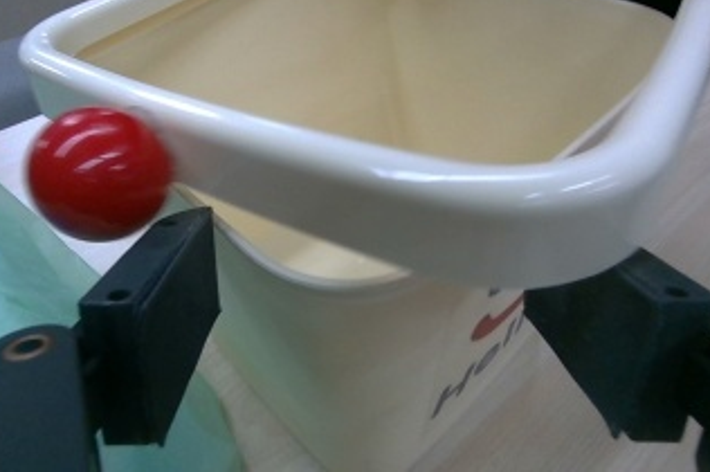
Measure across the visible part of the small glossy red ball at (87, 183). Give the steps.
True size ≈ 2.5 cm
Opposite edges: (50, 221), (145, 126)
Size in the image = √((145 - 50)² + (221 - 126)²) = 134 px
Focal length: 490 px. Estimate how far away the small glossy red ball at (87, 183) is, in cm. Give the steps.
Depth = focal length · true size / size in the image = 490 · 2.5 / 134 = 9.1 cm
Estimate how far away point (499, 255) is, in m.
0.071
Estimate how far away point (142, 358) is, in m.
0.069
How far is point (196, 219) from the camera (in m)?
0.092
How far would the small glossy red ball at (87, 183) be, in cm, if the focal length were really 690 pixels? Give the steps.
Depth = focal length · true size / size in the image = 690 · 2.5 / 134 = 12.9 cm
